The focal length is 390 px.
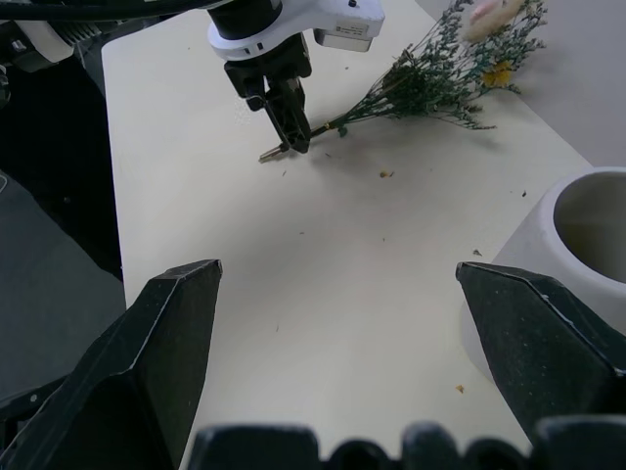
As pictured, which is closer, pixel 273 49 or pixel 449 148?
pixel 273 49

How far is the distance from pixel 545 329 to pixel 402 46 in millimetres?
446

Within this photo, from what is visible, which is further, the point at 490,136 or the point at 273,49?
the point at 490,136

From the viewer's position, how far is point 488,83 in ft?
1.216

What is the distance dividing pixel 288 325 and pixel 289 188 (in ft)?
0.441

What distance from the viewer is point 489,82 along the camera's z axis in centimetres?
37.0

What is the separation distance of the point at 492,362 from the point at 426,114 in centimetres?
33.3

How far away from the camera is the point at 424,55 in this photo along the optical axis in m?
0.354

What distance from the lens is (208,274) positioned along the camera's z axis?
0.094 meters

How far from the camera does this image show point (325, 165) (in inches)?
14.77

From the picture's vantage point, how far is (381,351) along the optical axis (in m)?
0.275

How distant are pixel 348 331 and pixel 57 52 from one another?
26.2 cm

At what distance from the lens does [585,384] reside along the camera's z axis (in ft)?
0.202

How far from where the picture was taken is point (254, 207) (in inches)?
14.26

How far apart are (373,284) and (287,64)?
17.7cm

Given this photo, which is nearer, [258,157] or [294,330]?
[294,330]

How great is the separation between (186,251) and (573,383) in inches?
12.67

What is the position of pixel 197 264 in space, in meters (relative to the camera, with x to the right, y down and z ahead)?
(-0.027, 0.008, 0.096)

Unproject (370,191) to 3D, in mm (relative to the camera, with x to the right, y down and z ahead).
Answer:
(56, -39, 352)

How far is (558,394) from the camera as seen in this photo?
0.067 m

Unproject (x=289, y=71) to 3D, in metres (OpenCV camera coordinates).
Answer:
(-0.014, -0.120, 0.285)
